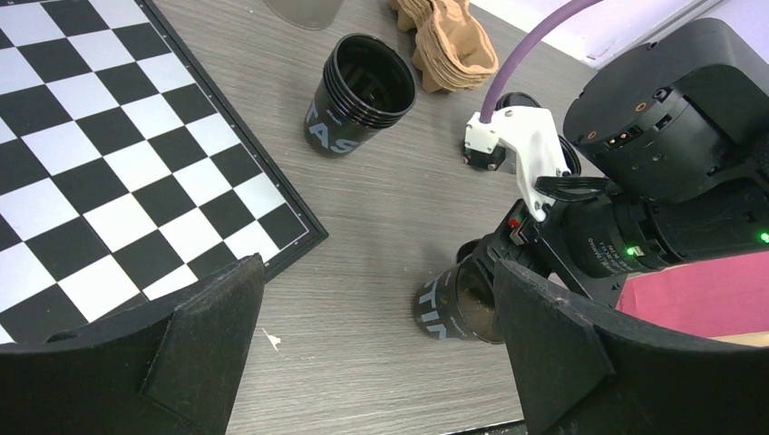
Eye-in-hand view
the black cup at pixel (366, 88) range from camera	42.3 centimeters.
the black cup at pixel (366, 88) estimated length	12.3 centimeters.
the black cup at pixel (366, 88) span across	7.7 centimeters.
